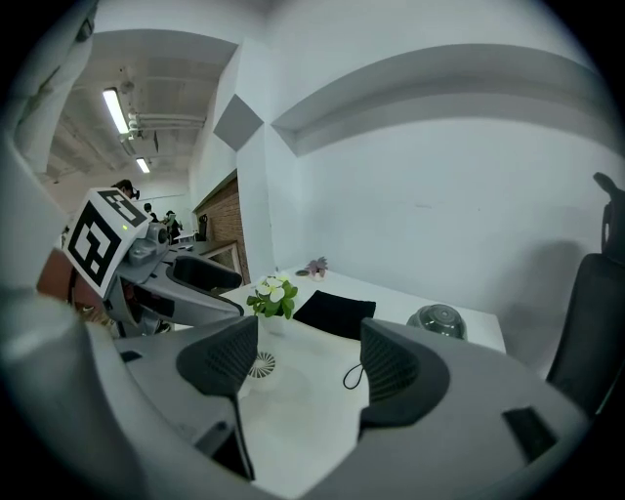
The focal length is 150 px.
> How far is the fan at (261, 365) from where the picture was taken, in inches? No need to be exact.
8in
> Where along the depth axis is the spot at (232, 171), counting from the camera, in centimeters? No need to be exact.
111cm
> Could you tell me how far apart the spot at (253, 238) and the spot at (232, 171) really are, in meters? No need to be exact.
0.72m
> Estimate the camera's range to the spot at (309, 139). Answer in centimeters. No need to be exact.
64cm
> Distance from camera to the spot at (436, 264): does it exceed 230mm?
Yes
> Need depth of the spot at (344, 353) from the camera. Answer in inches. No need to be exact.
10in
